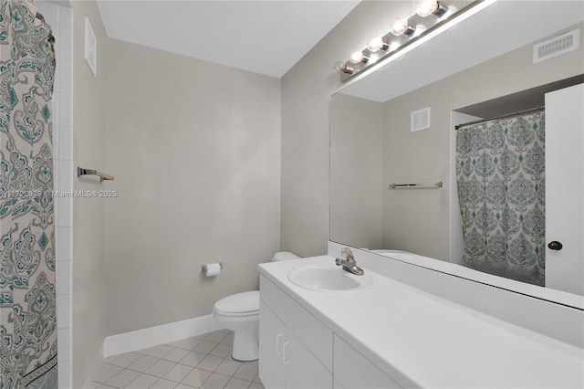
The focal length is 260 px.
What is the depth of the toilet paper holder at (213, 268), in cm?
227.6
